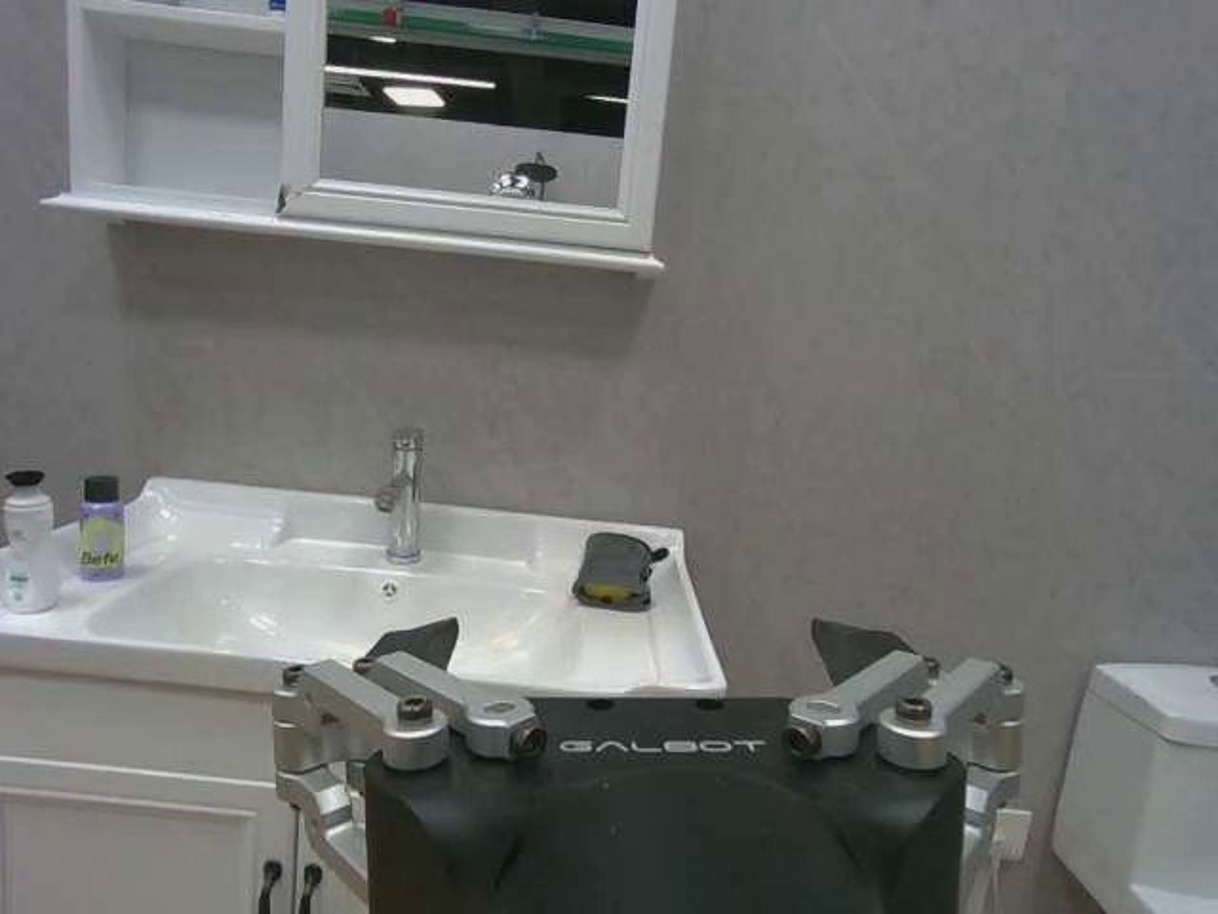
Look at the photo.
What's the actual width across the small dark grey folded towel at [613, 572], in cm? 9.3 cm
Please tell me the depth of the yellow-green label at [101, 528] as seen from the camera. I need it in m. 0.854 m
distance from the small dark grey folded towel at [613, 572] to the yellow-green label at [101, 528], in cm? 61.2 cm
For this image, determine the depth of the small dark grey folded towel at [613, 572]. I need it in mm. 980 mm
